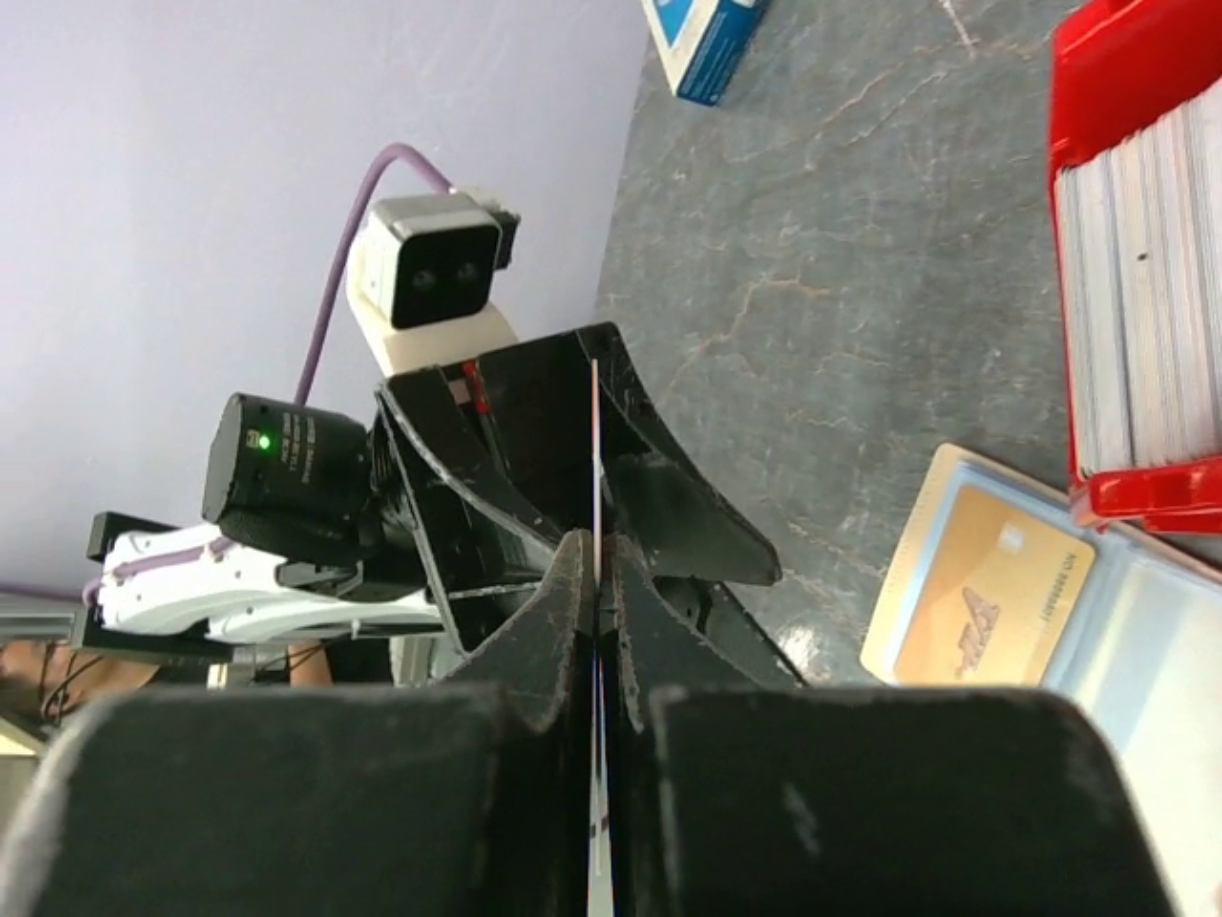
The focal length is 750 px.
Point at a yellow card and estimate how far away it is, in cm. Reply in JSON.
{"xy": [1007, 574], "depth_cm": 26.0}
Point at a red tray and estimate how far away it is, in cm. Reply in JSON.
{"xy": [1131, 58], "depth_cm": 17.9}
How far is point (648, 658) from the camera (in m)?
0.086
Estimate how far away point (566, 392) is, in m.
0.288
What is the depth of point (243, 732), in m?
0.033
